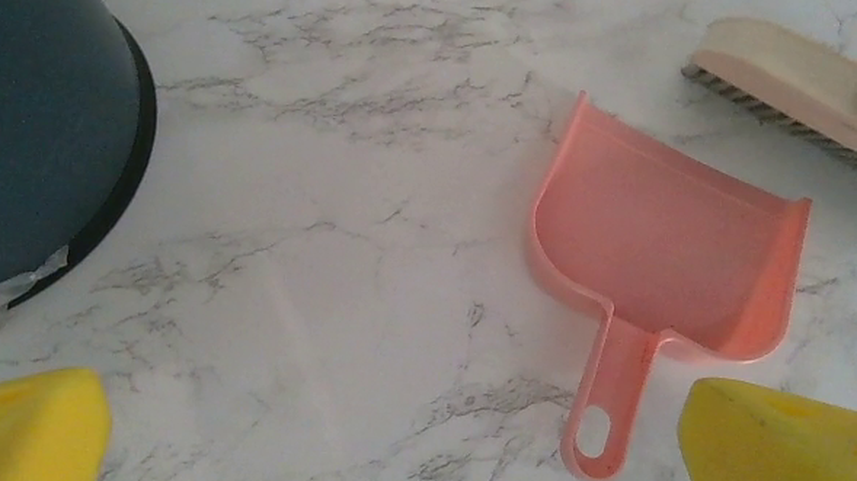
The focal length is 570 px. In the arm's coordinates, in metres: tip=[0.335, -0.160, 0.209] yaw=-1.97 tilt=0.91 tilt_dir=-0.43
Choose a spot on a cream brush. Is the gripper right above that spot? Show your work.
Cream brush: at (784, 76)
Going straight down, the gripper lands at: (378, 443)
Offset right in the image ≈ 0.199 m
Offset up in the image ≈ 0.173 m
Image right, in the arm's axes = (cos(yaw), sin(yaw)) = (cos(-1.97), sin(-1.97)) = (-0.389, -0.921)
Image up, in the arm's axes = (-sin(yaw), cos(yaw)) = (0.921, -0.389)
Move = offset right × image right + offset up × image up = 0.199 × (-0.389, -0.921) + 0.173 × (0.921, -0.389) = (0.082, -0.251) m
New position = tip + move = (0.335, -0.160) + (0.082, -0.251) = (0.417, -0.411) m
Length of the move = √(0.082² + (-0.251)²) = 0.264 m
Lined up (within 0.02 m)? 0.264 ≥ 0.02, so no
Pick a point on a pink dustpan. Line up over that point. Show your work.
Pink dustpan: at (659, 250)
Going straight down, the gripper lands at: (378, 443)
Offset right in the image ≈ 0.155 m
Offset up in the image ≈ 0.103 m
Image right, in the arm's axes = (cos(yaw), sin(yaw)) = (cos(-1.97), sin(-1.97)) = (-0.389, -0.921)
Image up, in the arm's axes = (-sin(yaw), cos(yaw)) = (0.921, -0.389)
Move = offset right × image right + offset up × image up = 0.155 × (-0.389, -0.921) + 0.103 × (0.921, -0.389) = (0.035, -0.183) m
New position = tip + move = (0.335, -0.160) + (0.035, -0.183) = (0.370, -0.343) m
Length of the move = √(0.035² + (-0.183)²) = 0.186 m
Lined up before moving (within 0.02 m)? 0.186 ≥ 0.02, so no
